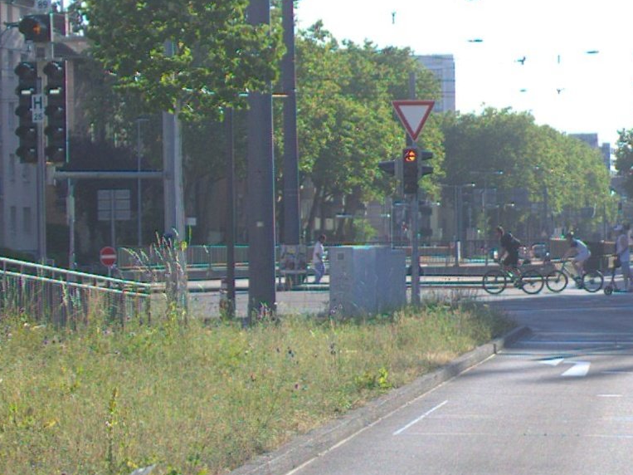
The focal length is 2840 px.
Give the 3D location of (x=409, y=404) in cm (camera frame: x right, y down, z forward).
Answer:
(78, 140, 2391)

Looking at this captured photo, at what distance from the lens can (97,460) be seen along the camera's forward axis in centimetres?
1662

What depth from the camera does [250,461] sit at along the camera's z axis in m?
17.3

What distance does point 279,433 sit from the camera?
61.8 ft

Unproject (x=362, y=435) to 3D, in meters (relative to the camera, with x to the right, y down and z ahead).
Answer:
(0.34, 1.44, 20.86)

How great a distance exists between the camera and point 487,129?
50889mm

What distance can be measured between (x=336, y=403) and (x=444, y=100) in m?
28.5

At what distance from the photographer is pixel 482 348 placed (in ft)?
112

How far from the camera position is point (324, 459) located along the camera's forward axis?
1868cm

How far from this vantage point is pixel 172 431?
18909mm

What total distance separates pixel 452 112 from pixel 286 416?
30.4 m

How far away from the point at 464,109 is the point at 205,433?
3211 centimetres

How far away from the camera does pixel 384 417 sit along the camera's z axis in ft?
73.1

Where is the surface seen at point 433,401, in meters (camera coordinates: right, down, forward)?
(1.07, 1.48, 25.94)

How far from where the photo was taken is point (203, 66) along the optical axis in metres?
31.4
